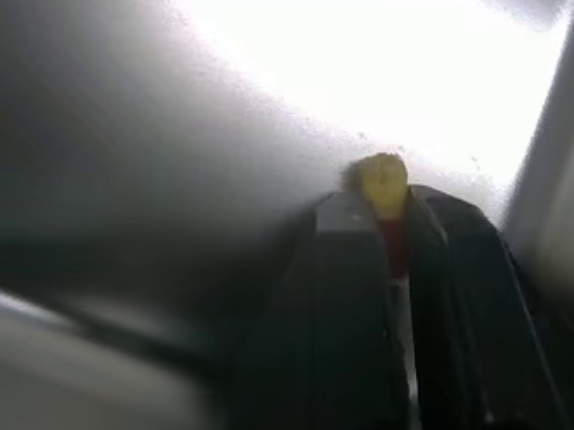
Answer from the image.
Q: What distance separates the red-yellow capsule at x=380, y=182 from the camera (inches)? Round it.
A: The red-yellow capsule at x=380, y=182 sits about 4 inches away.
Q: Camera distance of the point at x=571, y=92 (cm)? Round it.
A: It's roughly 11 centimetres from the lens.
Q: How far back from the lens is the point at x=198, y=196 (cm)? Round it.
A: 10 centimetres from the camera.
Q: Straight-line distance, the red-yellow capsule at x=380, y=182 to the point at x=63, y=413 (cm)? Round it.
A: 5 centimetres
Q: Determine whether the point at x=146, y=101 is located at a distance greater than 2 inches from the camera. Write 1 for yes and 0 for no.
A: 1
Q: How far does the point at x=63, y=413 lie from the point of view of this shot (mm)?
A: Close to 93 millimetres.
